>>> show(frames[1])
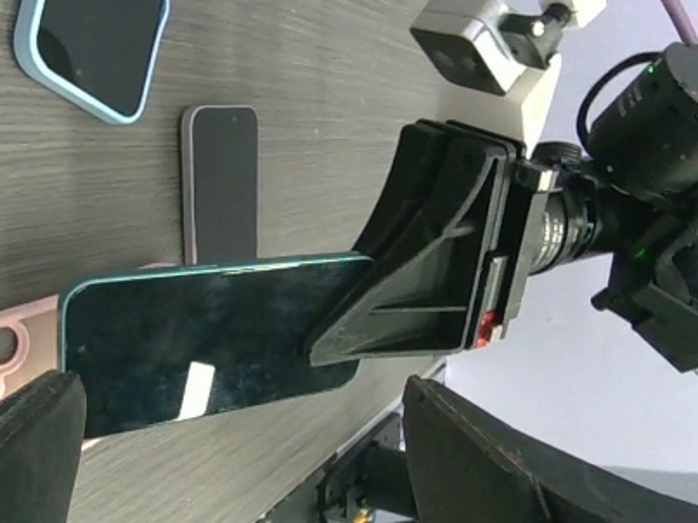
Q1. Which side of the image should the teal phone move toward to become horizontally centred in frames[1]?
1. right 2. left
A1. 1

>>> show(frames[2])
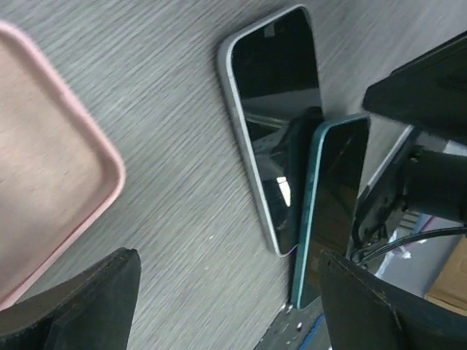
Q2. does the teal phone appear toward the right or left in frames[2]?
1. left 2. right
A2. 2

